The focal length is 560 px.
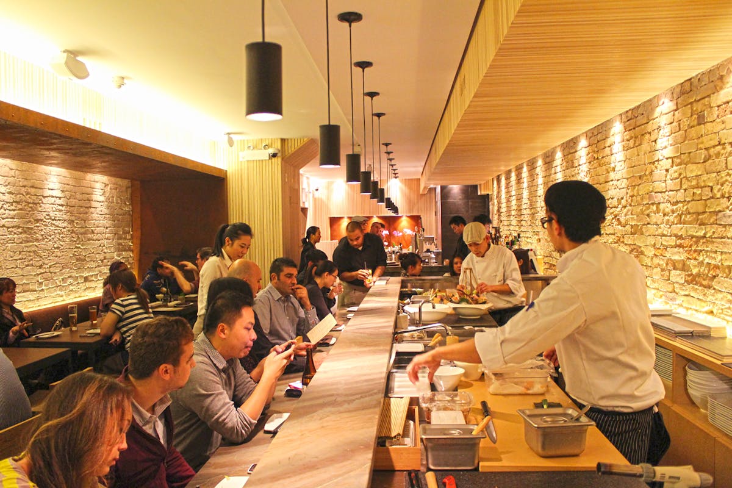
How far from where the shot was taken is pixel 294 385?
299cm

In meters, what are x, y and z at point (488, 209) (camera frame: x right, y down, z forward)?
(3.26, -0.91, 14.95)

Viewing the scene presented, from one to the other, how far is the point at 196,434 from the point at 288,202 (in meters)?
8.29

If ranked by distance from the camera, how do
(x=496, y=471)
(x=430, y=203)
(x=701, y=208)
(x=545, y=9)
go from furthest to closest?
1. (x=430, y=203)
2. (x=701, y=208)
3. (x=545, y=9)
4. (x=496, y=471)

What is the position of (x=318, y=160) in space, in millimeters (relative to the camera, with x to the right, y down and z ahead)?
(-1161, -2018, 13656)

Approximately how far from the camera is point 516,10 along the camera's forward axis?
260 centimetres

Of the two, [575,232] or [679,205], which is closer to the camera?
[575,232]

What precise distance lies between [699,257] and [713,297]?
303 mm

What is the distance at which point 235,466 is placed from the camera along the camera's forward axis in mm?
2055

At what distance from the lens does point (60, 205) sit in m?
7.32

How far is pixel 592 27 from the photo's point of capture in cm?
278

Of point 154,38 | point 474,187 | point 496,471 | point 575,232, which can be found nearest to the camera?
point 496,471

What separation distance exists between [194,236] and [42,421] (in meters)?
8.66

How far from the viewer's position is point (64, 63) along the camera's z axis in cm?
522

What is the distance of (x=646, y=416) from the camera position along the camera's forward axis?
2.12 meters

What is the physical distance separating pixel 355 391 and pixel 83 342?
416 centimetres

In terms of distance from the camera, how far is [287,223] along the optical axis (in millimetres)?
10445

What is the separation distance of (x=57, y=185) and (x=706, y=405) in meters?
7.39

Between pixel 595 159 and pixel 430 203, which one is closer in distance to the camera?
pixel 595 159

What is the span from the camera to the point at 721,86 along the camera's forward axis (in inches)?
140

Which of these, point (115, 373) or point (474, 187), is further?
point (474, 187)

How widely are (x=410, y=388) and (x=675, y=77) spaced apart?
2904mm

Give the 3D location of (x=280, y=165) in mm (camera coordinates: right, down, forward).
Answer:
(-1538, -1407, 10109)
